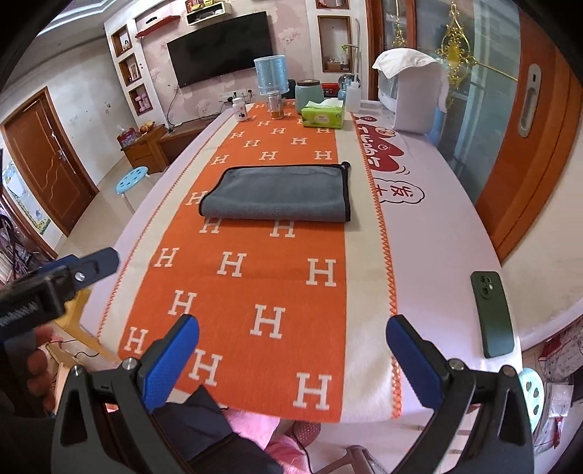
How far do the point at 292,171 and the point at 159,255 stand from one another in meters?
0.35

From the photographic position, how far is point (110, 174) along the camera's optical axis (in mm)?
2586

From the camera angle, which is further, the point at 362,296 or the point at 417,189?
the point at 417,189

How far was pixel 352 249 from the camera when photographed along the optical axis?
35.6 centimetres

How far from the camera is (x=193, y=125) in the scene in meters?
2.01

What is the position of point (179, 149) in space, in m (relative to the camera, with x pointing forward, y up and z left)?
(2.101, 1.145, 1.281)

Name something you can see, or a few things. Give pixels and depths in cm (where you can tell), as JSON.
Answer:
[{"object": "white appliance", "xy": [411, 92], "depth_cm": 48.3}, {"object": "green tissue box", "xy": [322, 114], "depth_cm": 61.5}, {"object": "dark green phone", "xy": [495, 314]}]

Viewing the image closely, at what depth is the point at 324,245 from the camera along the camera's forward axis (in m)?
0.37

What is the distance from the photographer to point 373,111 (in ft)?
2.48

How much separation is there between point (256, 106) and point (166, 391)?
3.696 feet

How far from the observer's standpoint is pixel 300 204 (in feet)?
1.33

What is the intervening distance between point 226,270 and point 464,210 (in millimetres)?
512

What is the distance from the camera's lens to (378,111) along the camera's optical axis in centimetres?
75.5

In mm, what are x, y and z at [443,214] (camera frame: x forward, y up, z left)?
(384, 76, -316)

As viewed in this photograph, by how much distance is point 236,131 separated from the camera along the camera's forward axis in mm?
722

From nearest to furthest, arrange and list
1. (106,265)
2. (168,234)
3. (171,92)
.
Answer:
(106,265) → (168,234) → (171,92)

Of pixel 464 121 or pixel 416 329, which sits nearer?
pixel 416 329

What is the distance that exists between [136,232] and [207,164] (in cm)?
28.1
